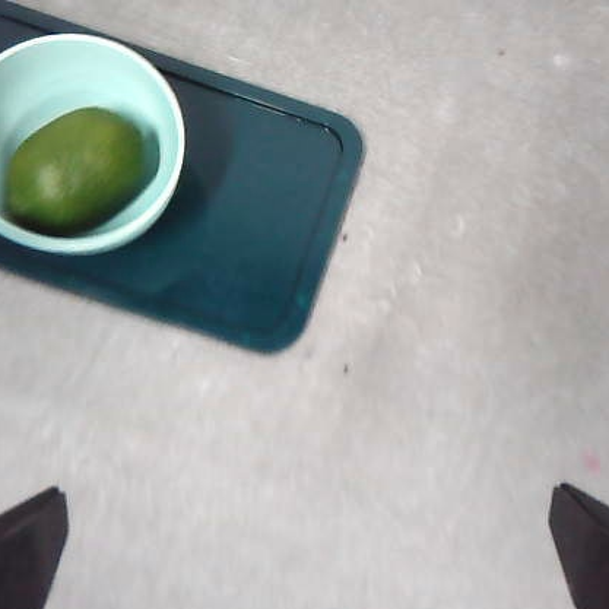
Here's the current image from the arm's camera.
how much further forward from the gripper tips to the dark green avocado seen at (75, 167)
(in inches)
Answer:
10.1 inches.
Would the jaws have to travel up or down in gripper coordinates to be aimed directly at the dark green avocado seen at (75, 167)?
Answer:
Up.
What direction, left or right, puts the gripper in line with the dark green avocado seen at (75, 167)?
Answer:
Left.
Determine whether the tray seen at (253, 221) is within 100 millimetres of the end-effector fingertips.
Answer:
No.
